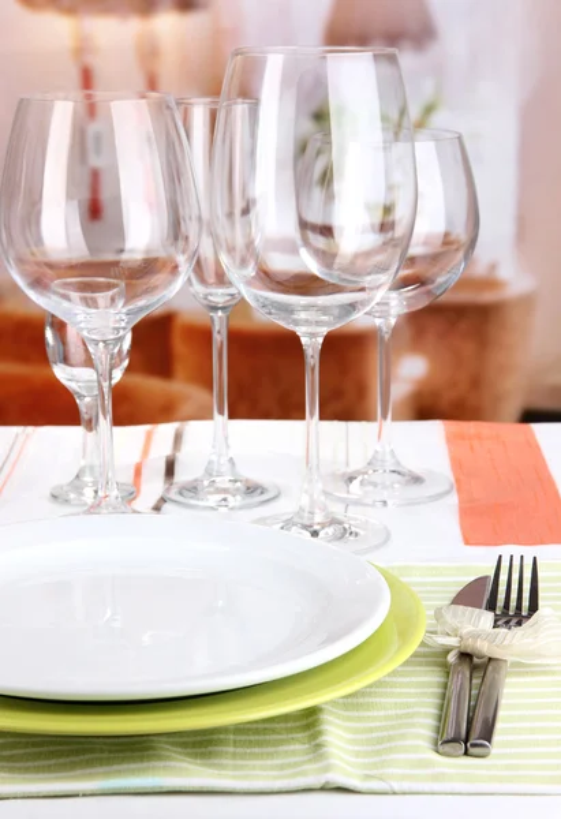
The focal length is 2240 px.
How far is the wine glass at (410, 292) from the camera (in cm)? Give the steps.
Opposite edges: (460, 133), (362, 505)
Real span across the line of sight ≈ 21.3 cm
Apparent span = √((460 - 362)² + (505 - 133)²) = 385 px
Depth = focal length · real span / apparent span = 2240 · 21.3 / 385 = 123.9 cm
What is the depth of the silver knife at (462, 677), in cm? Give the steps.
Opposite edges: (474, 579), (447, 757)
Real span across the line of sight ≈ 7.5 cm
Apparent span = √((474 - 447)² + (757 - 579)²) = 180 px
Depth = focal length · real span / apparent span = 2240 · 7.5 / 180 = 93.3 cm
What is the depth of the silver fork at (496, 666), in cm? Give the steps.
Opposite edges: (512, 556), (483, 757)
Real span across the line of sight ≈ 8.6 cm
Apparent span = √((512 - 483)² + (757 - 556)²) = 203 px
Depth = focal length · real span / apparent span = 2240 · 8.6 / 203 = 94.9 cm
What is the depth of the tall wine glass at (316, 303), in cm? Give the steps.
Opposite edges: (313, 50), (313, 538)
Real span across the line of sight ≈ 23.2 cm
Apparent span = 538 - 50 = 488 px
Depth = focal length · real span / apparent span = 2240 · 23.2 / 488 = 106.5 cm
